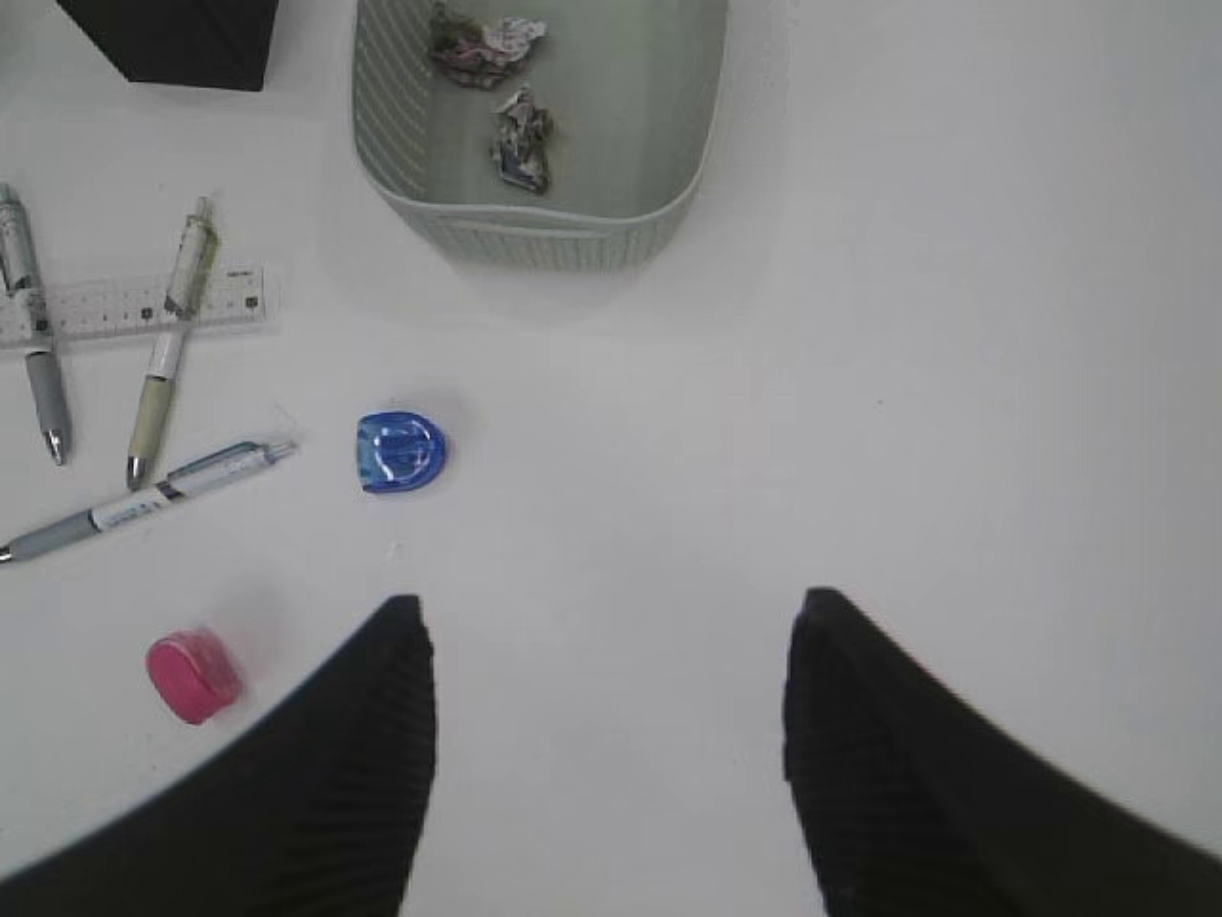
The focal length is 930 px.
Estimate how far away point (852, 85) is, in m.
0.492
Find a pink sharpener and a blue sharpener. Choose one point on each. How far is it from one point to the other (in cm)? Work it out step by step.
Pink sharpener: pixel (189, 673), depth ≈ 39.8 cm
Blue sharpener: pixel (398, 451), depth ≈ 43.7 cm
Offset across the image ≈ 12.1 cm
Depth offset = 43.7 - 39.8 = 3.9 cm
Distance = √(offset across the image² + depth offset²) = √(12.1² + 3.9²) = 12.7 cm
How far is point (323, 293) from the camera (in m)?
0.471
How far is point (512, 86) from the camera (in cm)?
48.9
